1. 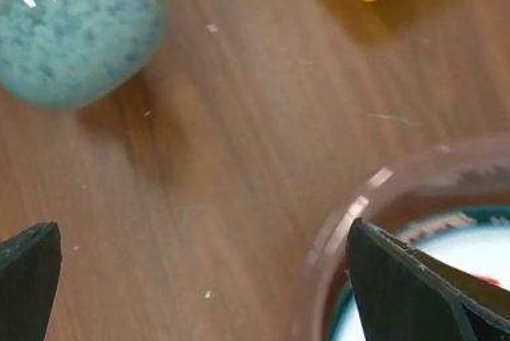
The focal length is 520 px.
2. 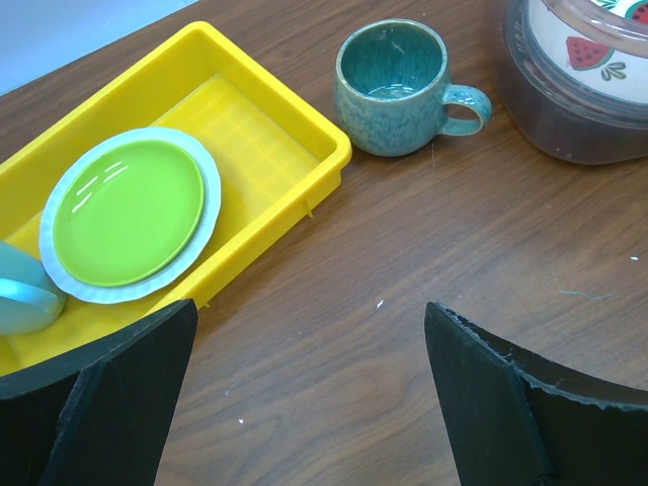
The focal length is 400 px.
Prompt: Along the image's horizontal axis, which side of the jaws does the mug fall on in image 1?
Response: left

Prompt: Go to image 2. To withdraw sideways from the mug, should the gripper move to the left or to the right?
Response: right

